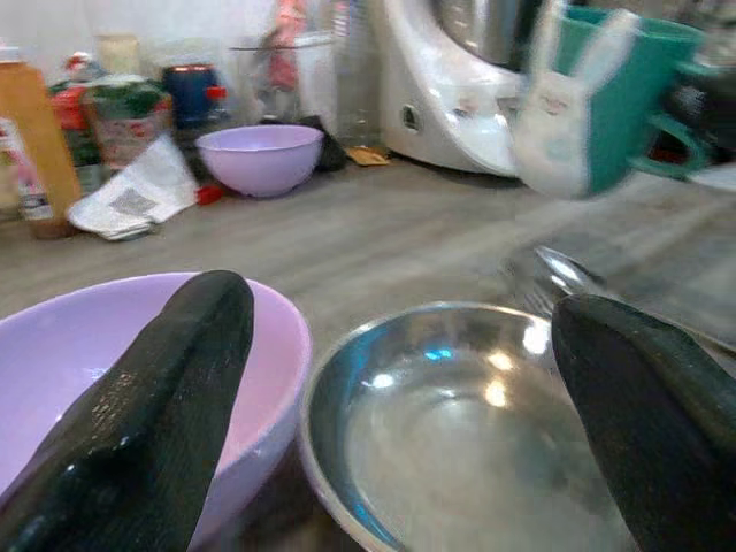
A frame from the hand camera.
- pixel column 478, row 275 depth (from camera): 370 mm
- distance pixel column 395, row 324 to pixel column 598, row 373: 176 mm
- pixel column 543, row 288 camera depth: 338 mm
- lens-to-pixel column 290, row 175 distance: 537 mm
